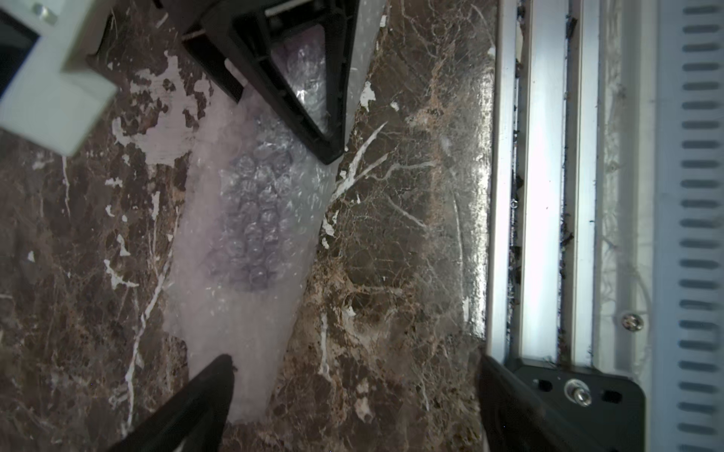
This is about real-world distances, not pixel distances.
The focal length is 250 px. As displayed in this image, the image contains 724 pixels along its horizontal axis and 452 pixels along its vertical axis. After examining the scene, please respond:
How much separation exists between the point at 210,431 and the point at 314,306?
0.111 m

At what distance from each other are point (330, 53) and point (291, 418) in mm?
226

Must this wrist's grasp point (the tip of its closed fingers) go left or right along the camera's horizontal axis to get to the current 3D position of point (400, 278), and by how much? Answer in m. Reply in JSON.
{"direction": "right", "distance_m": 0.033}

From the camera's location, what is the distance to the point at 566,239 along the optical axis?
0.161m

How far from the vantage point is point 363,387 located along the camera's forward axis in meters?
0.181

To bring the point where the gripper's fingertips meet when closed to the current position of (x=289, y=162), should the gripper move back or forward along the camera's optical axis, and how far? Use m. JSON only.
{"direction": "forward", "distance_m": 0.047}

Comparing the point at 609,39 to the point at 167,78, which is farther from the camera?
the point at 167,78

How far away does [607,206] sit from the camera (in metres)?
0.156

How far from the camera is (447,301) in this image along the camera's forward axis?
0.173 metres

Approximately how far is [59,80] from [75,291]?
24.0cm

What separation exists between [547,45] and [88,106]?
0.251m

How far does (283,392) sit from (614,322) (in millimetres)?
222

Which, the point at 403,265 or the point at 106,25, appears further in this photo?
the point at 106,25

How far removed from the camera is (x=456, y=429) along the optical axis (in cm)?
16.8

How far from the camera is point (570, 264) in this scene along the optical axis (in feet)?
0.524

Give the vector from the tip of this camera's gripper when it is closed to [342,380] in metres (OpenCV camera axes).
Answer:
(-0.008, 0.054, 0.088)

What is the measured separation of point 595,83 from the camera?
0.529 feet

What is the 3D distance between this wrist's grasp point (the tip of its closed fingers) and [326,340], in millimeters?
99

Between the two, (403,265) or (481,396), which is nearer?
(481,396)

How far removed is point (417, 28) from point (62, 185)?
34.6 cm

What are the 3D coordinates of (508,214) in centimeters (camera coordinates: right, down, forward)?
(10.3, -0.7, 16.9)

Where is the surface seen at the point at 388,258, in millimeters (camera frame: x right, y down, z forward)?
(25, 22, 182)

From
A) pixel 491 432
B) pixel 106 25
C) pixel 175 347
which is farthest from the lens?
pixel 106 25

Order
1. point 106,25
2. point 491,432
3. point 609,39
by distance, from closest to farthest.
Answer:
1. point 491,432
2. point 609,39
3. point 106,25

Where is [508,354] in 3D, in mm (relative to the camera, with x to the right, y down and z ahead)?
(101, 78, 165)

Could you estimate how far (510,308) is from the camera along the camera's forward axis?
16.6 cm

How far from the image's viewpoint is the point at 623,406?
137mm
